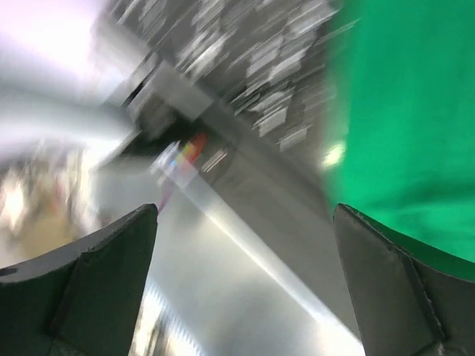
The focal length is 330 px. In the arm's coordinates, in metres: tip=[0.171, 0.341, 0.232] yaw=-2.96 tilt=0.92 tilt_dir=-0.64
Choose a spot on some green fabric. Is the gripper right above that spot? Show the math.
Green fabric: pixel (422, 77)
Where the gripper would land: (399, 146)
Offset right in the picture: about 0.014 m
Offset up in the picture: about 0.060 m
Picture right, in the arm's axes = (cos(yaw), sin(yaw)) = (cos(-2.96), sin(-2.96)) = (-0.984, -0.181)
Picture up, in the arm's axes = (-sin(yaw), cos(yaw)) = (0.181, -0.984)
Move = offset right * picture right + offset up * picture up = 0.014 * (-0.984, -0.181) + 0.060 * (0.181, -0.984) = (-0.003, -0.062) m
Target = tip + move = (0.171, 0.341) + (-0.003, -0.062) = (0.168, 0.279) m
Distance to move = sqrt((-0.003)^2 + (-0.062)^2) = 0.062 m
Lined up (within 0.02 m)? 0.062 >= 0.02, so no
